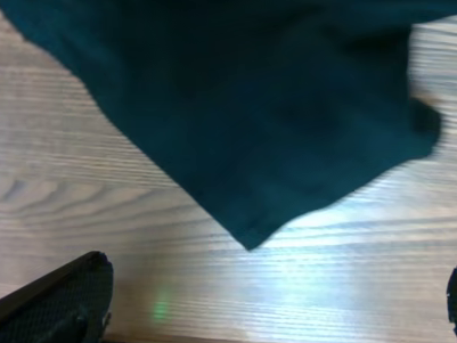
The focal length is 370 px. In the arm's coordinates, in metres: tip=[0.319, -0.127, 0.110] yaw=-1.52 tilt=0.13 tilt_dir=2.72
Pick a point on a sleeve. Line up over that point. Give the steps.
Sleeve: at (258, 96)
Spot straight below the gripper: (295, 85)
Error right in the image: about -0.019 m
Error up in the image: about -0.008 m
Image right, in the arm's axes = (cos(yaw), sin(yaw)) = (cos(-1.52), sin(-1.52)) = (0.051, -0.999)
Image up, in the arm's axes = (-sin(yaw), cos(yaw)) = (0.999, 0.051)
Move = error right * image right + error up * image up = -0.019 * (0.051, -0.999) + (-0.008) * (0.999, 0.051) = (-0.009, 0.019) m
New position = tip + move = (0.319, -0.127) + (-0.009, 0.019) = (0.310, -0.108) m
Length of the move = sqrt((-0.009)^2 + 0.019^2) = 0.021 m
Lined up to begin with (within 0.02 m)? 0.021 >= 0.02, so no
